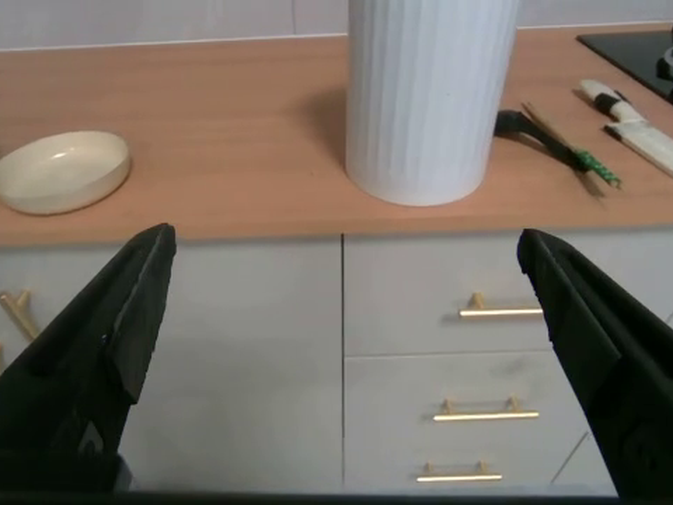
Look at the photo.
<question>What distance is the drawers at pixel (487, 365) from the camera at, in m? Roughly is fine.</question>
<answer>~0.59 m</answer>
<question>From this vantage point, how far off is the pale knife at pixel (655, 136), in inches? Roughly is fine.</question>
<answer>~19 in</answer>
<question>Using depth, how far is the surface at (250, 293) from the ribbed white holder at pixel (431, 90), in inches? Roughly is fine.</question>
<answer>~11 in</answer>
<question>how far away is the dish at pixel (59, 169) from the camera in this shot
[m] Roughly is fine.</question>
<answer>~0.45 m</answer>
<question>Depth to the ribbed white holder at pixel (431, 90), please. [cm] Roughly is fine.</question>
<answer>~35 cm</answer>
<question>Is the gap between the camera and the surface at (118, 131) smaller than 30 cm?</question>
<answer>no</answer>
